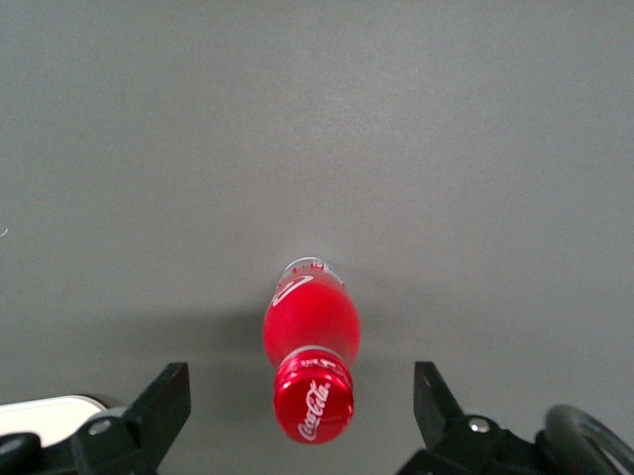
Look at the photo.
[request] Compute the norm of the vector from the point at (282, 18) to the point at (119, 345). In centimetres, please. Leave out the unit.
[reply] 28.4
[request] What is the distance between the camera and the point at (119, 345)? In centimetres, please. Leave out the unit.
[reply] 29.8
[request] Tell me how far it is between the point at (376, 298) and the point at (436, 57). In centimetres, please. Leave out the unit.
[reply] 19.5
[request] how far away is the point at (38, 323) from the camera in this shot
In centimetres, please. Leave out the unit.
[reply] 29.4
